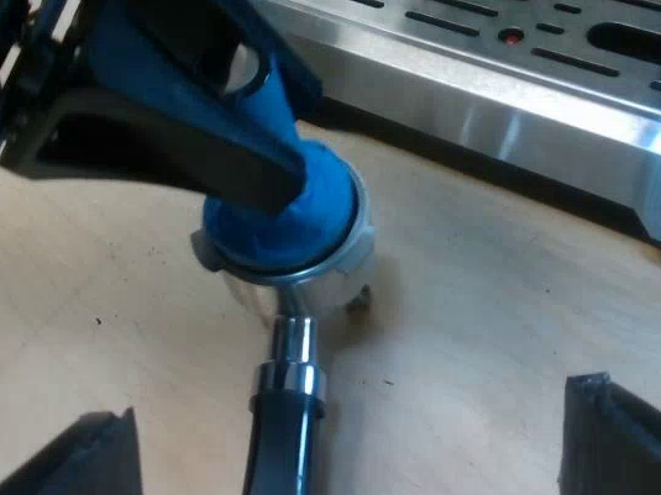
### Estimate the distance from the camera to point (134, 343).
[1] 0.151m
[2] 0.317m
[3] 1.407m
[4] 0.668m
[2]

### For point (454, 182) and the blue tamper at (288, 217), which is farther from the camera?
[1] the blue tamper at (288, 217)
[2] point (454, 182)
[2]

### Say whether the metal holder at (303, 275) is located less than 0.3m from the camera that shot this.
[1] No
[2] Yes
[2]

### What is the range offset of point (203, 298) behind point (22, 153)?
[1] 0.141m
[2] 0.068m
[3] 0.033m
[1]

### Give the depth of point (552, 215) relative to the camera.
[1] 0.720m
[2] 1.573m
[3] 3.438m
[4] 0.329m
[4]

### The blue tamper at (288, 217) from the metal holder at (303, 275), distance?
0.021m.

### What depth would a depth sensor at the camera report for point (138, 52)?
[1] 0.337m
[2] 0.180m
[2]

### What's the depth to point (174, 25)?
[1] 0.115m
[2] 0.219m
[2]

